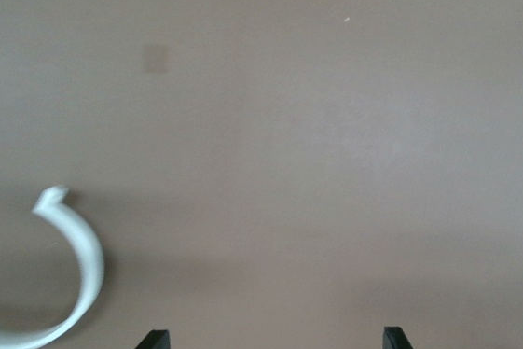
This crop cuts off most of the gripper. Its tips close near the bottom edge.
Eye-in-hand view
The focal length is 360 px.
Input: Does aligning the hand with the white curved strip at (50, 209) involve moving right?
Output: nope
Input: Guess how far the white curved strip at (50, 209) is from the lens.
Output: 0.356m
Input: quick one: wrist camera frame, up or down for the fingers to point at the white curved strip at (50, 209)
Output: up
